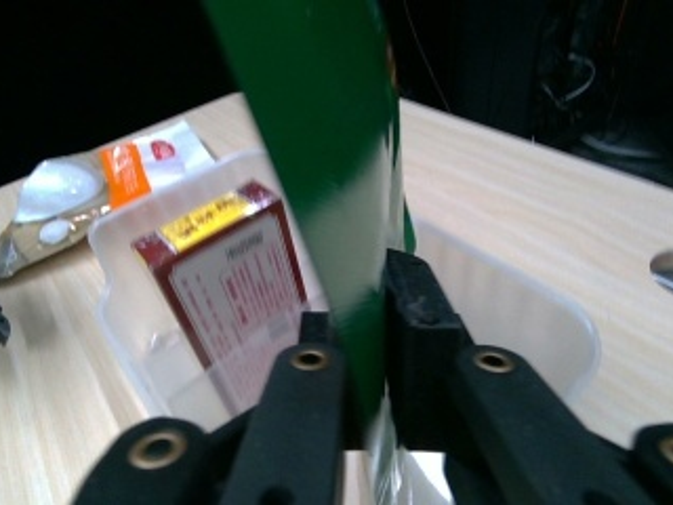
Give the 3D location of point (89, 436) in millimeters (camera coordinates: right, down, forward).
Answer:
(-141, 105, 258)

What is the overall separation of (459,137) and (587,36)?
4.331ft

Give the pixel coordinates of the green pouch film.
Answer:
(327,158)

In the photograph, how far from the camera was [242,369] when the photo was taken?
0.708 ft

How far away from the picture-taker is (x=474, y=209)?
375mm

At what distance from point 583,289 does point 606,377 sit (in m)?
0.067

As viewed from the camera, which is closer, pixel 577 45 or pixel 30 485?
pixel 30 485

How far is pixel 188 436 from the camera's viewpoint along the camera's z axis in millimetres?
57

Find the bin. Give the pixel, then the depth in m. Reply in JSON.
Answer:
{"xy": [524, 306], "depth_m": 0.193}

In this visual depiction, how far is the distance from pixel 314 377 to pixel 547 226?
0.330 m

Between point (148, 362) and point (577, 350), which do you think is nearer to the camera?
point (577, 350)

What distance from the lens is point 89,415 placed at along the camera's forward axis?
10.55 inches

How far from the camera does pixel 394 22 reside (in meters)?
1.415

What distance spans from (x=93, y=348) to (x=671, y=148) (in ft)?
5.203

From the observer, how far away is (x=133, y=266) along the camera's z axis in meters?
0.278

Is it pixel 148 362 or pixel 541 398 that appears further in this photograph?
pixel 148 362

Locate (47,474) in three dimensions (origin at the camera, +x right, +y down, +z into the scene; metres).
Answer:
(-0.157, 0.120, 0.243)

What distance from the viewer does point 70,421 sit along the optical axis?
0.266 meters

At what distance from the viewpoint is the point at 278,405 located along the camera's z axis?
6.0cm
